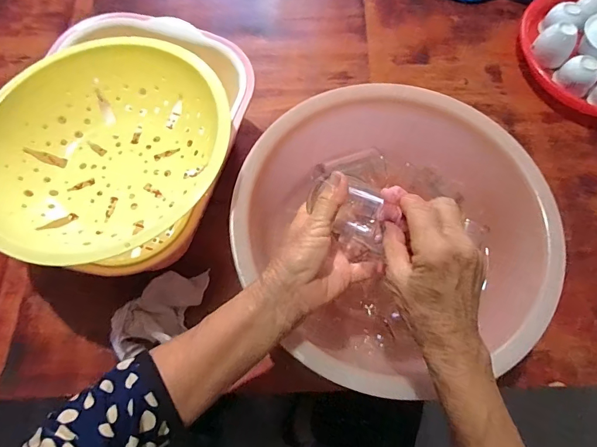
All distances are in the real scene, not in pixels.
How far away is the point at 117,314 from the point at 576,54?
2.345 ft

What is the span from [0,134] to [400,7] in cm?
58.9

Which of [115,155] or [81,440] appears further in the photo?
[115,155]

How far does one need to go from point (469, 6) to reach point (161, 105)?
1.744 feet

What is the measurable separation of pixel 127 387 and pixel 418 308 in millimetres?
220

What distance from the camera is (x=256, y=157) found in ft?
1.405

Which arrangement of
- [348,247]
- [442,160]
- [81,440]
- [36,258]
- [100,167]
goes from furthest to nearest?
[442,160] > [100,167] > [348,247] > [36,258] > [81,440]

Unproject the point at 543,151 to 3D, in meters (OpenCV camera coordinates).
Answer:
(0.342, -0.100, 0.563)

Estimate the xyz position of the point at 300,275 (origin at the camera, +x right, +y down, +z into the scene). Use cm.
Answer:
(0.2, 4.2, 32.3)

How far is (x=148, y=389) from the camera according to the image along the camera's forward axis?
0.976 feet

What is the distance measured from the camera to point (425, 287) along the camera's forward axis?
0.281m

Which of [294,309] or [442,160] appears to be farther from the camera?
[442,160]

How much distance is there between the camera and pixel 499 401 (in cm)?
28.2

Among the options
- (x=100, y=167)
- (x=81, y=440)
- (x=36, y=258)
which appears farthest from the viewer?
(x=100, y=167)

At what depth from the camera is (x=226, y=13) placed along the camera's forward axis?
0.647 metres

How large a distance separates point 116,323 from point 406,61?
54.0cm

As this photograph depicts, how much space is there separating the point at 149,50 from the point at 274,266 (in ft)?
0.930

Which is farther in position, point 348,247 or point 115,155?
point 115,155

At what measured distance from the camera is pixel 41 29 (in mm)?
625

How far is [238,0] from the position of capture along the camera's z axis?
0.659 m

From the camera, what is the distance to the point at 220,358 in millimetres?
312

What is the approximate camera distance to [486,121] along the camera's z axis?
0.451 m

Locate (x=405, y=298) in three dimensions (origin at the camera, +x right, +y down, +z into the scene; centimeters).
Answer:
(7.8, 5.5, 29.4)
